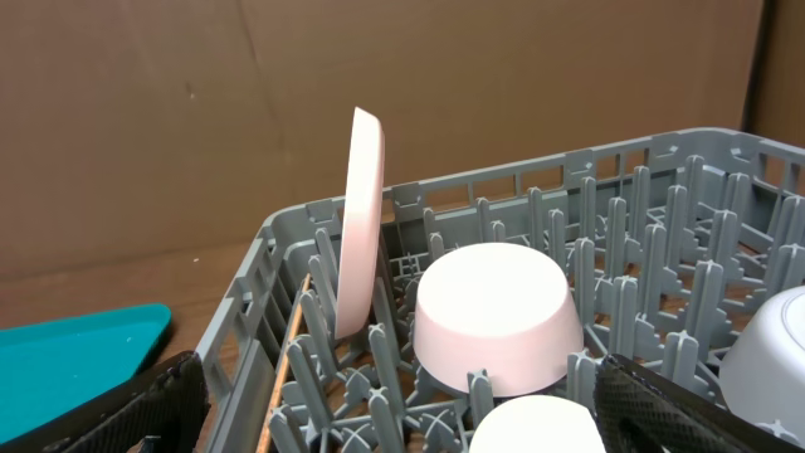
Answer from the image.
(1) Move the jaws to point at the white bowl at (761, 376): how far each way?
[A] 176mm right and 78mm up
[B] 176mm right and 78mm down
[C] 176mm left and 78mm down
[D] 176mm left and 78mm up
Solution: B
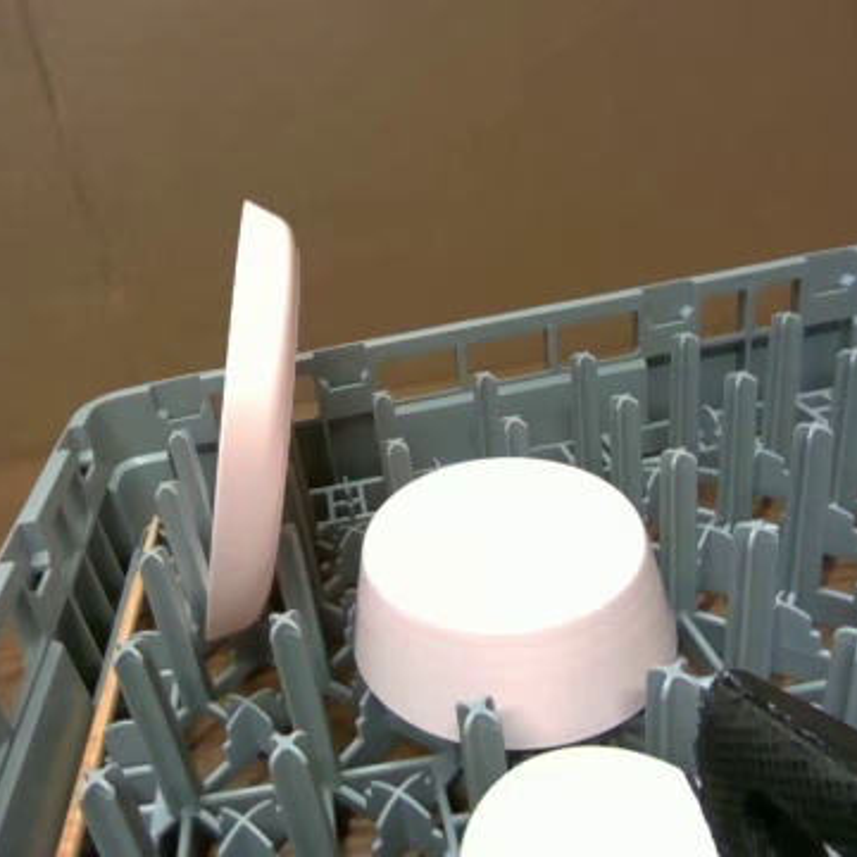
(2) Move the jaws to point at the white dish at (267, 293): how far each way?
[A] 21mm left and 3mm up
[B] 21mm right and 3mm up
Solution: A
